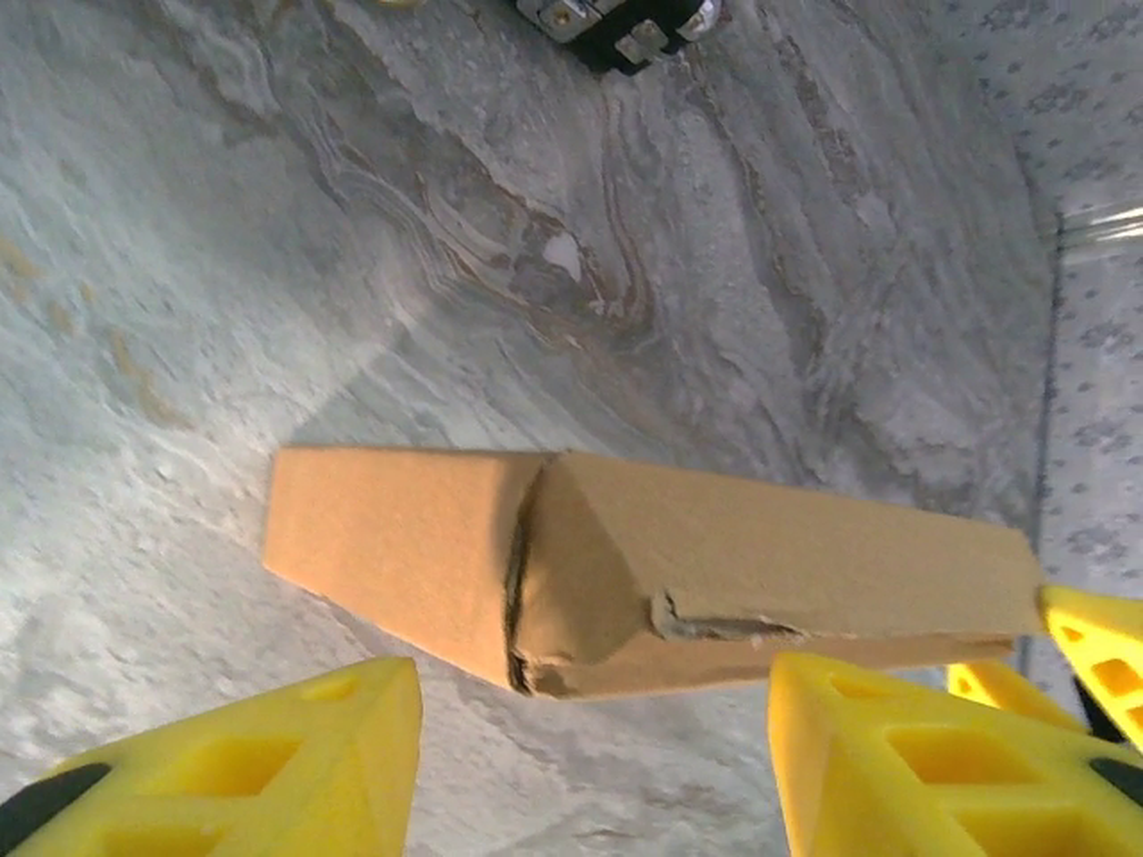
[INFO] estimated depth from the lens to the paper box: 10.8 centimeters
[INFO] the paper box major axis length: 24.3 centimeters
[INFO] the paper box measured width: 4.1 centimeters
